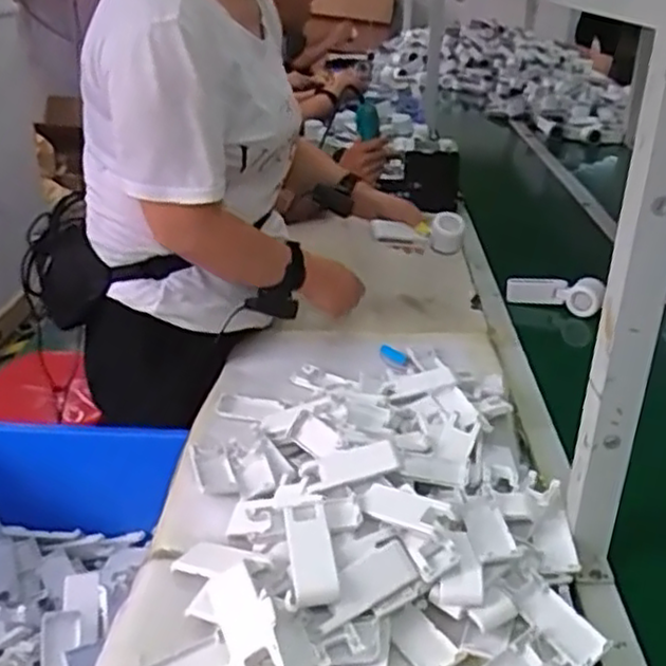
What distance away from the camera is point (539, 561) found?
679mm

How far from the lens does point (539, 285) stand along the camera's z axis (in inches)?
47.94

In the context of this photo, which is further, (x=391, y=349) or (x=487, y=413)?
(x=391, y=349)

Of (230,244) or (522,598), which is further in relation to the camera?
(230,244)

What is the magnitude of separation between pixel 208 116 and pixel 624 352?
1.834ft

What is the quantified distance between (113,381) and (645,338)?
0.797 metres

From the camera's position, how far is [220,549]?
2.278 ft

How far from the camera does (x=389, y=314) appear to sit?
1.234 metres

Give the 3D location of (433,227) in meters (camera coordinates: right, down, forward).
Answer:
(0.171, -0.178, 1.229)

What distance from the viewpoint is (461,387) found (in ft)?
3.088

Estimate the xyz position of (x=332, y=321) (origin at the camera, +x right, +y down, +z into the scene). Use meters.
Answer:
(0.000, -0.017, 1.129)

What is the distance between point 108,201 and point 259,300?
0.750ft

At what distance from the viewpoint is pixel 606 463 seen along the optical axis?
66.2cm

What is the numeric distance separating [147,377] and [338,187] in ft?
1.385

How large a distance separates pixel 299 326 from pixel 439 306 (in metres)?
0.241

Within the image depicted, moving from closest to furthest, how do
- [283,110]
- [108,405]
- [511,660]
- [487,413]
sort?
[511,660], [487,413], [283,110], [108,405]

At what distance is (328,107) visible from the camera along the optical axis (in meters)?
2.202

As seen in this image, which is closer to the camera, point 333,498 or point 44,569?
point 333,498

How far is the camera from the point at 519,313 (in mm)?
1263

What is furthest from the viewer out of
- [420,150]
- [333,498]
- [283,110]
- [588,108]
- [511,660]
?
[588,108]

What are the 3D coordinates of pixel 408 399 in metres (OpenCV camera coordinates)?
(0.096, 0.083, 0.925)

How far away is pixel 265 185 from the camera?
3.346 ft

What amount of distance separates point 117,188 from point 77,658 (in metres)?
0.546
